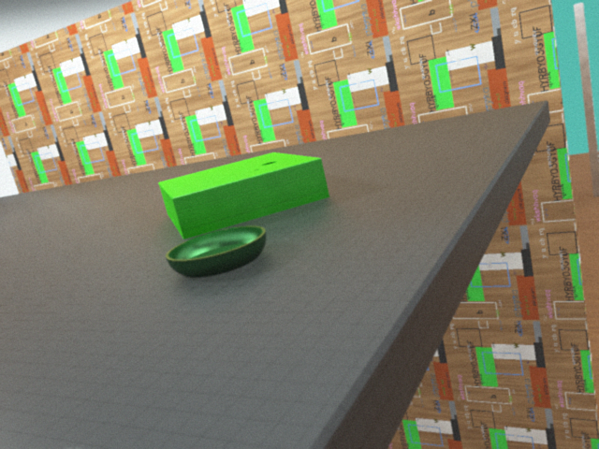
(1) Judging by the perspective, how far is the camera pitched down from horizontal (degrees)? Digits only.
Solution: 13
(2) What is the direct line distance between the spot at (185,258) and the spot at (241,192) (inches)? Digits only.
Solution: 3.7
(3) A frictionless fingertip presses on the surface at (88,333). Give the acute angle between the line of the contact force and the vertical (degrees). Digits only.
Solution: 0
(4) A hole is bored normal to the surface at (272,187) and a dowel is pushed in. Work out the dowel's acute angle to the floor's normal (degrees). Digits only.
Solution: 90
